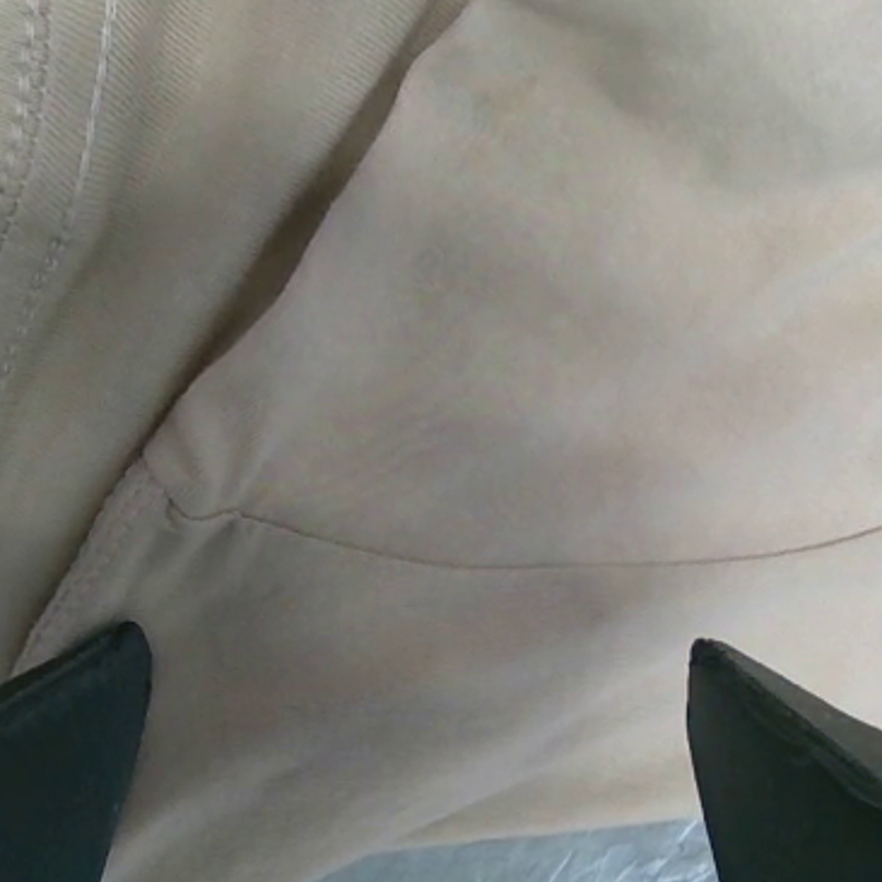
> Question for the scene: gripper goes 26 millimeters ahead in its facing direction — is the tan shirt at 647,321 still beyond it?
yep
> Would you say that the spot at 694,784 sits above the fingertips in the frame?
nope
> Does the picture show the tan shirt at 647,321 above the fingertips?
yep
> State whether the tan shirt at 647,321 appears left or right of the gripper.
right
